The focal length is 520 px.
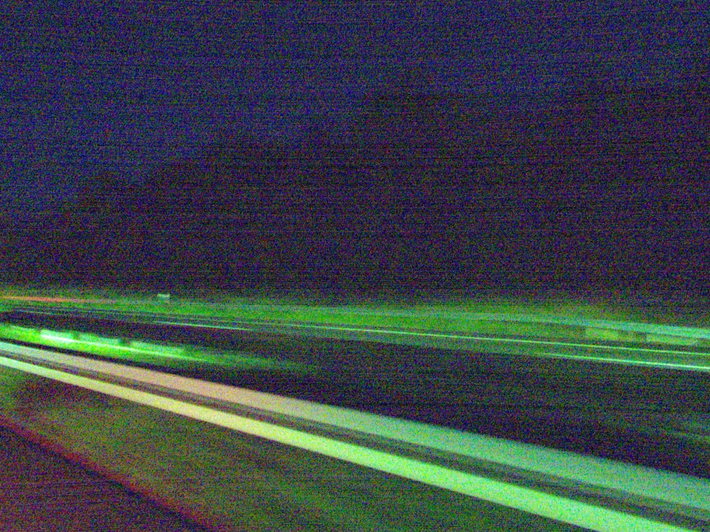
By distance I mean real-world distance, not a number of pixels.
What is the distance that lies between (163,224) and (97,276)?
37.2ft

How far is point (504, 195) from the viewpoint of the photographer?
27369 millimetres

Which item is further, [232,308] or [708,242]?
[232,308]

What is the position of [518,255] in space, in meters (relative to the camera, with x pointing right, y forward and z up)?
(8.11, 26.70, 0.50)

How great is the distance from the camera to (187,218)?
42.9m

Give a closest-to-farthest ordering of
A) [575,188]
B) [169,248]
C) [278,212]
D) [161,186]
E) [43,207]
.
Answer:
1. [575,188]
2. [278,212]
3. [169,248]
4. [161,186]
5. [43,207]

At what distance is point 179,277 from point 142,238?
6.38 meters

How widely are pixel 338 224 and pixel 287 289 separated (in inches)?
236

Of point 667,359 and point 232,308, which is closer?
point 667,359

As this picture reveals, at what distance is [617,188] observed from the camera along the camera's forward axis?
24.4m

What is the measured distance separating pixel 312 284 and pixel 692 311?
2108 cm

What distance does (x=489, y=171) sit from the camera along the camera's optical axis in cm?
2738

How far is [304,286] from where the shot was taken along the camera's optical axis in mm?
35424

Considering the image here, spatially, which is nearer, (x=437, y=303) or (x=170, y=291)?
(x=437, y=303)

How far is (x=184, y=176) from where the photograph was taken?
5476cm

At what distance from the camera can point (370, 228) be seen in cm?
3245

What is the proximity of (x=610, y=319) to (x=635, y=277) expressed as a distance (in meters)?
2.57

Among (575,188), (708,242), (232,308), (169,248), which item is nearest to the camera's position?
(708,242)

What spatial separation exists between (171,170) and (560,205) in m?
41.0

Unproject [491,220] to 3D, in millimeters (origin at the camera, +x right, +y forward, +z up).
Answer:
(6710, 26469, 2174)

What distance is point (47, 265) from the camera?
200ft

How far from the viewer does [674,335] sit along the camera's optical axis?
18649mm

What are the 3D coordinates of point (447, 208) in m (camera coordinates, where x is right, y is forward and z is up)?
(4.97, 28.81, 3.04)
